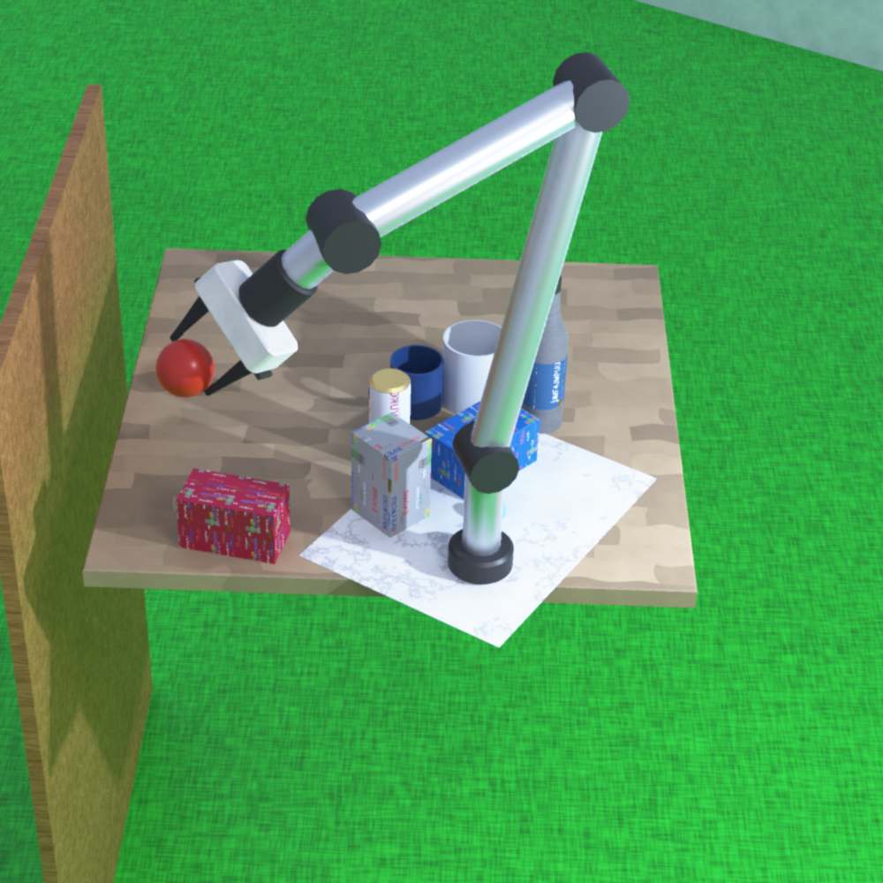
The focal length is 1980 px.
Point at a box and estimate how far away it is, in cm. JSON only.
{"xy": [390, 474], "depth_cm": 243.9}
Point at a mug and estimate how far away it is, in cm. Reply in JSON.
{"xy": [467, 362], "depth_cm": 265.8}
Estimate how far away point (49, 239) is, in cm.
255.8
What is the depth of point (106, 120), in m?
5.357
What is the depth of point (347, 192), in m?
2.035
